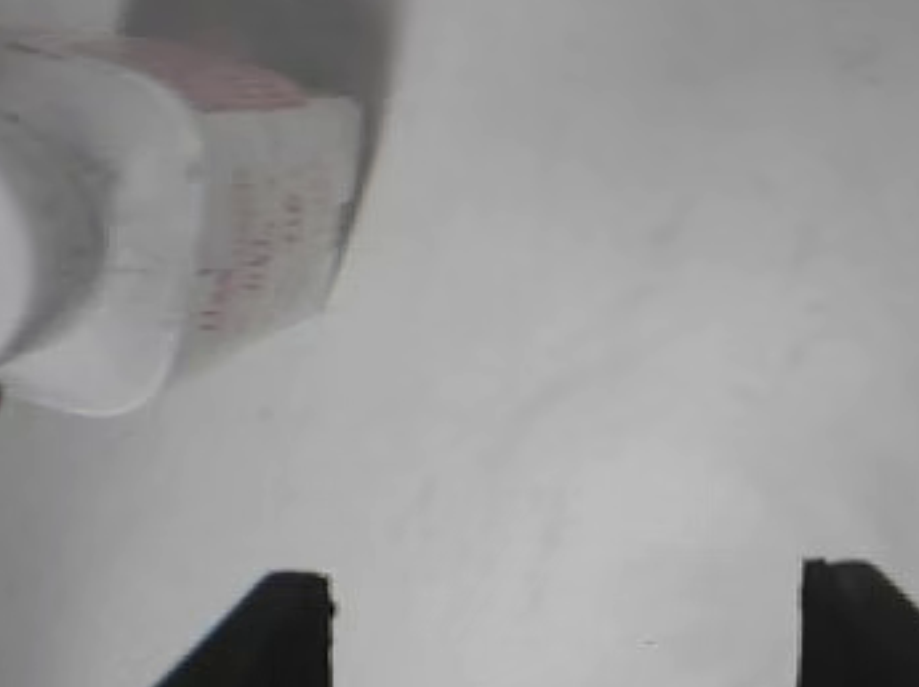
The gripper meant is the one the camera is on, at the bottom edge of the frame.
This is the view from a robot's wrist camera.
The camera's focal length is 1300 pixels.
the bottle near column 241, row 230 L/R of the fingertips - Left
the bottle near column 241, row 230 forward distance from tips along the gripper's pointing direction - 5.3 inches
